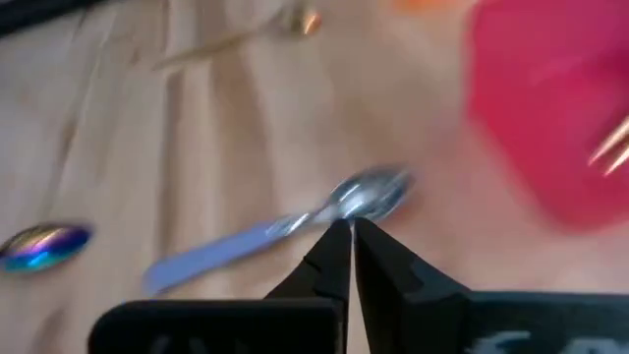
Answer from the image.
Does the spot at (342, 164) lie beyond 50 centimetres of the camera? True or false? false
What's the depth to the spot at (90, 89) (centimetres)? approx. 33.0 centimetres
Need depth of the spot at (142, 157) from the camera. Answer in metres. approx. 0.260 metres
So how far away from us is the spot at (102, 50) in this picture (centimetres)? approx. 37.1 centimetres
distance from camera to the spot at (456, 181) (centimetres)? approx. 19.4 centimetres
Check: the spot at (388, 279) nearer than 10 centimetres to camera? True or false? true
